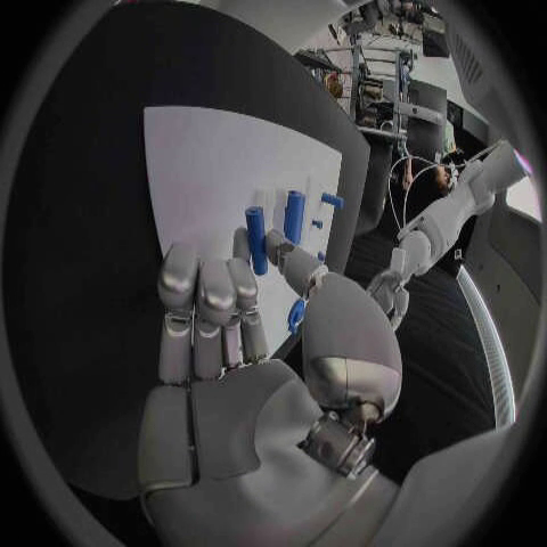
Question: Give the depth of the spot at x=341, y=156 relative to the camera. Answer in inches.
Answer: About 12.5 in.

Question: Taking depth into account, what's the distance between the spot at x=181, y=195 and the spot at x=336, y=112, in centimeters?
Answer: approx 34.2 cm

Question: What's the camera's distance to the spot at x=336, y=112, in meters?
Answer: About 0.243 m from the camera.

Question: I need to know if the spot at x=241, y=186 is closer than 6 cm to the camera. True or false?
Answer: False

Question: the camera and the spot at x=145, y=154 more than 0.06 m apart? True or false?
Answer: True

